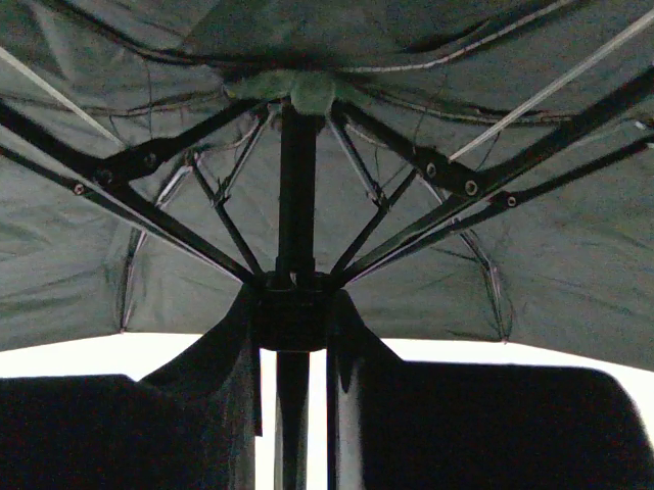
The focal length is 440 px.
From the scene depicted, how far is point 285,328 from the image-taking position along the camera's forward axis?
0.12 metres

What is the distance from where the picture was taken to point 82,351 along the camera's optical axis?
326mm

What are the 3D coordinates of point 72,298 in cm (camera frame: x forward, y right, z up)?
(30.5, -17.8, -3.7)

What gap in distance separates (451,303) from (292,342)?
0.20 meters

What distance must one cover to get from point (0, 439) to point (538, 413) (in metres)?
0.04

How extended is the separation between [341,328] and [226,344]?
0.03 metres

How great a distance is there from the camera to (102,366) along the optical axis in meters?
0.33

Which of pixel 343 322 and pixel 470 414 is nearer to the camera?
pixel 470 414

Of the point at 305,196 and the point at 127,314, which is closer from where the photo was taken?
the point at 305,196

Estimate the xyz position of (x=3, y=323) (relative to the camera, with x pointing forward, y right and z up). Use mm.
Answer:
(300, -222, -54)

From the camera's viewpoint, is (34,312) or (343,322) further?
(34,312)

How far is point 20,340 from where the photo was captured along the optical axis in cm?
31.1

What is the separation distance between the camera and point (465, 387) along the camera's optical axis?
3.3cm

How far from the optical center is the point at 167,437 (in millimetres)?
48

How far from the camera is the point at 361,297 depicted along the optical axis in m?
0.32

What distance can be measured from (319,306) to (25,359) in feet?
0.98

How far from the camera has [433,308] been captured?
11.99 inches

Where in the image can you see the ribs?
[156, 218]
